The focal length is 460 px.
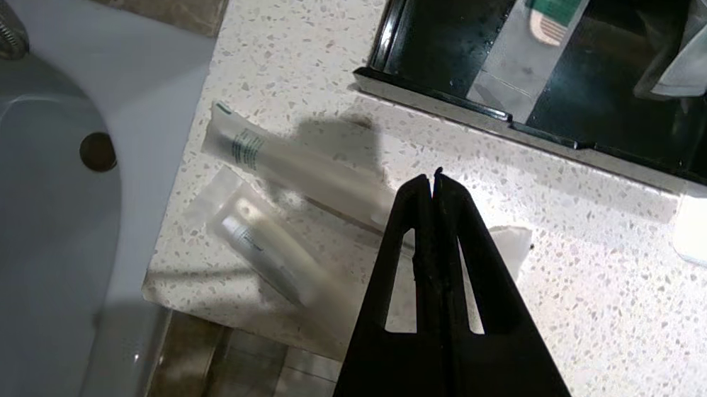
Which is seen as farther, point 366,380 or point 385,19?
point 385,19

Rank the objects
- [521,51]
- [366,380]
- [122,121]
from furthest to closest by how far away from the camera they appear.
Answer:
[122,121], [521,51], [366,380]

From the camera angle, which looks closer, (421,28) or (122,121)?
(421,28)

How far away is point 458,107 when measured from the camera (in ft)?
0.802

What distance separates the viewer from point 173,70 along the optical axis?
56.8 cm

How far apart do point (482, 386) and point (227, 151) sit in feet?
0.826

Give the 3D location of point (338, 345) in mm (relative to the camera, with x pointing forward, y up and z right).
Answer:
(298, -96, -9)

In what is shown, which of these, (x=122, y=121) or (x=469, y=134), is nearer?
(x=469, y=134)

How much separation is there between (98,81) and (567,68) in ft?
1.740

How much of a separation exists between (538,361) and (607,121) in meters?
0.251

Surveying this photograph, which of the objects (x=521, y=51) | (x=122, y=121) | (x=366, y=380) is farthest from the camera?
(x=122, y=121)

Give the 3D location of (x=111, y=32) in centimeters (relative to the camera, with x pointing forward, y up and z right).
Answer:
(57.9, 19.7, -28.6)

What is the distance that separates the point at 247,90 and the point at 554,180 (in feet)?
0.672

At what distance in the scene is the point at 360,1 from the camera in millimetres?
301

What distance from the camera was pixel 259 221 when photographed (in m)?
0.297

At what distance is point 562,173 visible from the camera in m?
0.282

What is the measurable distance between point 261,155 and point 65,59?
43.3 cm

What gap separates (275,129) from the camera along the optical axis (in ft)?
0.994

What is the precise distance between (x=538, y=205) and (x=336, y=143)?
0.135 meters

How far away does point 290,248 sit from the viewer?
0.291m

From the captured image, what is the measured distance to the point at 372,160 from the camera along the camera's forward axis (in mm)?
296

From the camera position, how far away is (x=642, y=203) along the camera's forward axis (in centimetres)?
27.6

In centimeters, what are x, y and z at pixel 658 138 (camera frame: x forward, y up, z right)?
(27.3, 3.8, 19.2)
